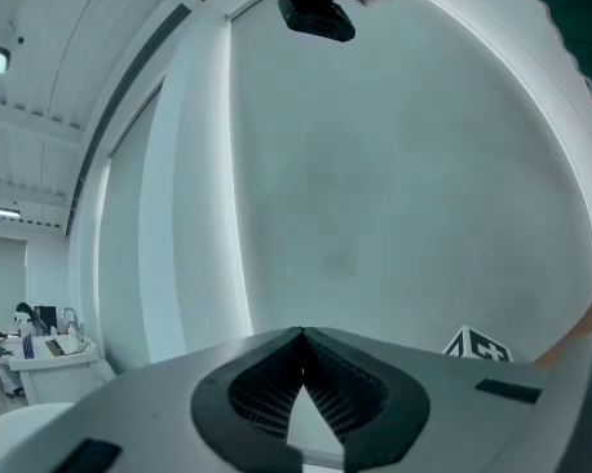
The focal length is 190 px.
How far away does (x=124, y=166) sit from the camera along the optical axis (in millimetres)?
1148

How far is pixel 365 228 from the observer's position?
350 mm

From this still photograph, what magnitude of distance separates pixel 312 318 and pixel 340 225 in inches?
7.71

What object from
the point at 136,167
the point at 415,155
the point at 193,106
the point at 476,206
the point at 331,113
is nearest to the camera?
the point at 476,206

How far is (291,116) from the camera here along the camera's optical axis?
46.2cm

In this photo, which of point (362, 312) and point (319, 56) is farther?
point (319, 56)

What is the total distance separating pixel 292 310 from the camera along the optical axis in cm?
40.0

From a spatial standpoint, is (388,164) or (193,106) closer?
(388,164)

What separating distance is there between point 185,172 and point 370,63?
527mm

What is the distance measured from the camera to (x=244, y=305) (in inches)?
17.83

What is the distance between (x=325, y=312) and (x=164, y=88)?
0.936 metres

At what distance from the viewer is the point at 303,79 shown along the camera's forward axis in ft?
1.514

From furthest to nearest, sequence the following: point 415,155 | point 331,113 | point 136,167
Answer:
1. point 136,167
2. point 331,113
3. point 415,155

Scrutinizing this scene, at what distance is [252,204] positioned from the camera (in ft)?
1.592

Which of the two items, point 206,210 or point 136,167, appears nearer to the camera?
point 206,210

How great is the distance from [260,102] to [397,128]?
418 mm

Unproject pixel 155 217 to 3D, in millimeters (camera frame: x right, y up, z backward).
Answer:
(-339, 45, -415)

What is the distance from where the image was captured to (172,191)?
387mm

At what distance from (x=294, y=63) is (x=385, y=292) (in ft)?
2.217

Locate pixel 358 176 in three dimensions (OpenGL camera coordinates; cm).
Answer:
(12.3, 11.8, -36.4)

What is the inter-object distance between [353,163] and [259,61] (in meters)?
0.595

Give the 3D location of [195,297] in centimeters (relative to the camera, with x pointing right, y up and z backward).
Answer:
(-20.4, -12.5, -36.5)

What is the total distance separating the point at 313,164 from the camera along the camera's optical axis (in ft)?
1.360
